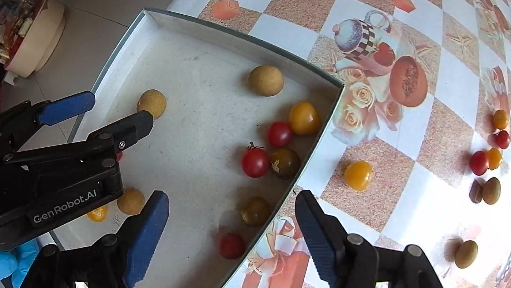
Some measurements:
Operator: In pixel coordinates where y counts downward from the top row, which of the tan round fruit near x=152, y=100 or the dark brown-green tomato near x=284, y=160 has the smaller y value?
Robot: the tan round fruit
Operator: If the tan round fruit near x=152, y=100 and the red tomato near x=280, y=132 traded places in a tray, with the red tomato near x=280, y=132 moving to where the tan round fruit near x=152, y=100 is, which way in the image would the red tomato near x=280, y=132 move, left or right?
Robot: left
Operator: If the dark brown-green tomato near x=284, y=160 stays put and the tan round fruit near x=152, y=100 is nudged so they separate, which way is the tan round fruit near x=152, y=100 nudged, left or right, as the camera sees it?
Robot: left
